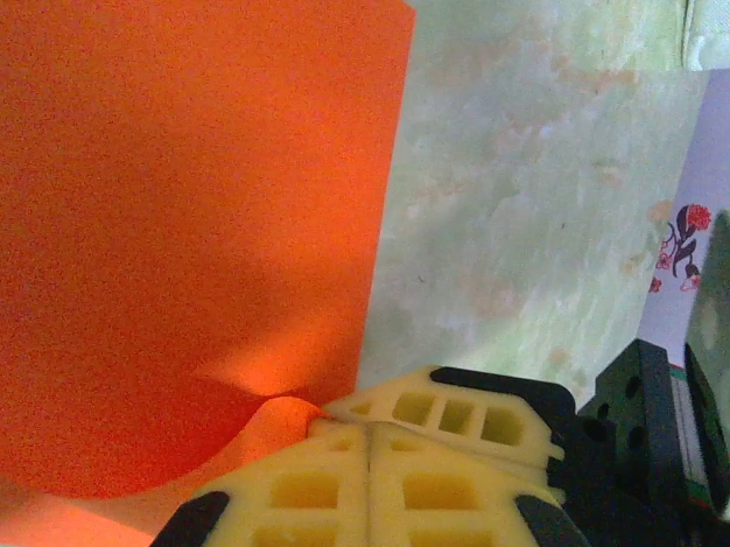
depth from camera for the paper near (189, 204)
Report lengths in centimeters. 9.0 centimeters
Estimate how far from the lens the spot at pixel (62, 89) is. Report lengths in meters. 0.070 meters
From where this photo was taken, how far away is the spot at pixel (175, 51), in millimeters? 81 millimeters
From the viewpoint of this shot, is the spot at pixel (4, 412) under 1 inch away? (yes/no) no
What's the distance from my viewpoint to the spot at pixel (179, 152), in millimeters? 86 millimeters
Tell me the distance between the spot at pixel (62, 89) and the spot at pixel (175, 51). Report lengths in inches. 0.8 inches
